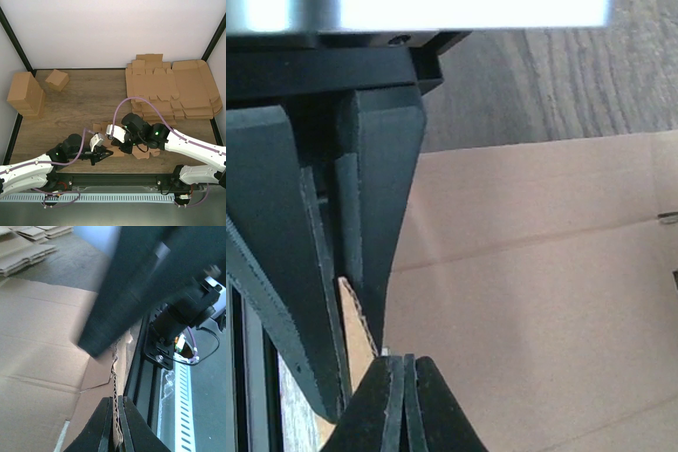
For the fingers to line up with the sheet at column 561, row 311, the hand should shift 9.0 cm to the right.
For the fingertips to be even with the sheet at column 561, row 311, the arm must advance 13.8 cm.
